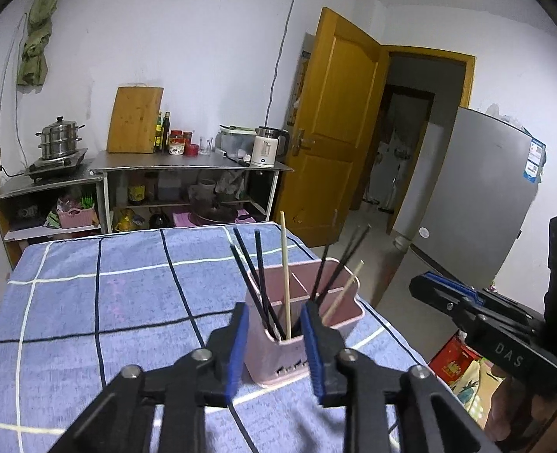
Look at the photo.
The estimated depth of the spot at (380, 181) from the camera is 3.62 m.
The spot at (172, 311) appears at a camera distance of 0.35 m.
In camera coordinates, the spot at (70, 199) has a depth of 0.88 m.
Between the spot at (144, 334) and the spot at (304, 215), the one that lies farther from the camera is the spot at (304, 215).
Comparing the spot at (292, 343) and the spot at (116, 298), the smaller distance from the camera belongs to the spot at (292, 343).
